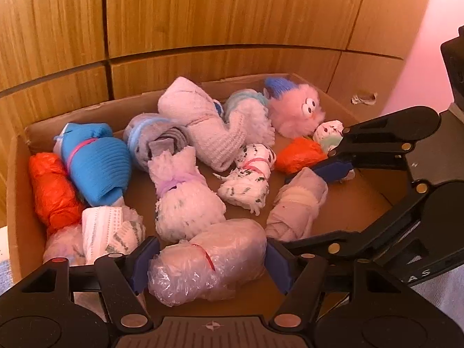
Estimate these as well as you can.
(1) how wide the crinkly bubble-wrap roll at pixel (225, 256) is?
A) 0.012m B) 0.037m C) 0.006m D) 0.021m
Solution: B
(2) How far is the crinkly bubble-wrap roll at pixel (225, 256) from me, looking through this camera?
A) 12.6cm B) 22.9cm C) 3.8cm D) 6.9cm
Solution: A
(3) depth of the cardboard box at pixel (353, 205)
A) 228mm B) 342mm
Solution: A
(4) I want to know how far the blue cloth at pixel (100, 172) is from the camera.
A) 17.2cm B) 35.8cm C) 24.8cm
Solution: A
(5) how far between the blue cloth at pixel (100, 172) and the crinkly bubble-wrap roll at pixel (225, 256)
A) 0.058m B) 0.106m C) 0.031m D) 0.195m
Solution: B
